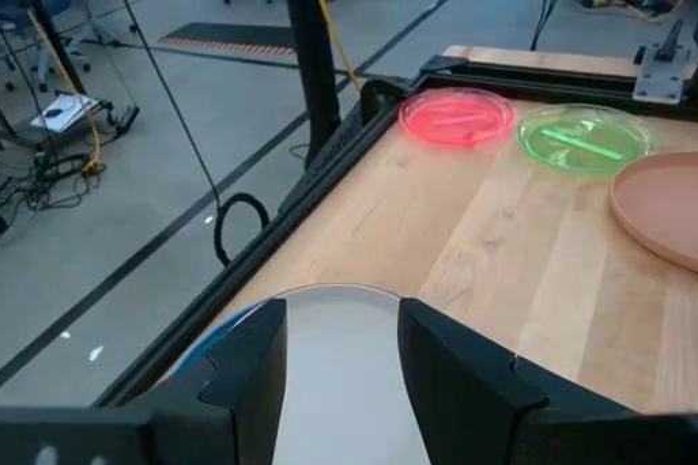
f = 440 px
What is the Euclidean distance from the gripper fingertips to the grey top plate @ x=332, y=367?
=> 27.0 cm
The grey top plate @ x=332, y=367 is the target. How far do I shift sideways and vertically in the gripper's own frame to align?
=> right: 1.4 cm / down: 16.2 cm
